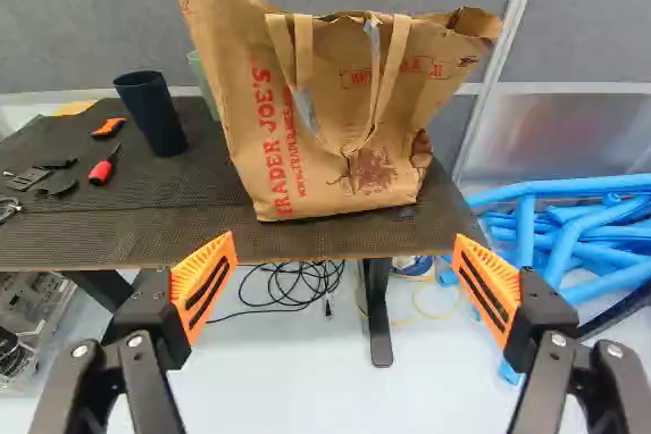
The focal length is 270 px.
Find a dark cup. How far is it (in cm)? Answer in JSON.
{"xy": [152, 115], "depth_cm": 54.4}
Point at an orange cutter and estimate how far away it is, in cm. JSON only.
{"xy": [109, 127], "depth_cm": 68.0}
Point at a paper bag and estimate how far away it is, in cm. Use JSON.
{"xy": [345, 117], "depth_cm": 41.4}
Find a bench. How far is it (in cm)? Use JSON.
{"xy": [73, 242], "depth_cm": 43.0}
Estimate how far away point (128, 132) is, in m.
0.685
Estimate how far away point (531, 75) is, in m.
0.861
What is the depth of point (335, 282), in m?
1.067
